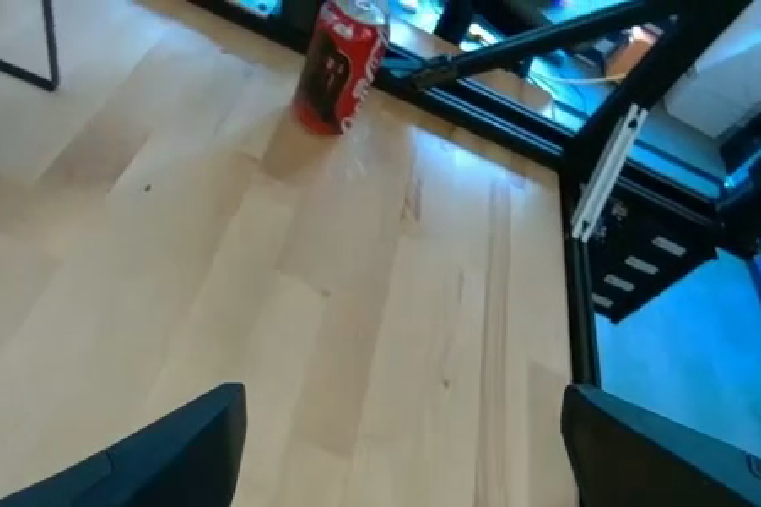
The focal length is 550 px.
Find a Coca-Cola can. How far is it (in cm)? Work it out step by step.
Position in the image: (350, 41)
Edges: (308, 55), (374, 75)
Size in the image = sqrt((374 - 308)**2 + (75 - 55)**2) = 69 px
True size ~ 6.3 cm
Distance = focal length * true size / size in the image = 550 * 6.3 / 69 = 50.2 cm
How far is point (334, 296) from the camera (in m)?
0.444
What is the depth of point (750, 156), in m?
3.031
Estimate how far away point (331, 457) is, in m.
0.371
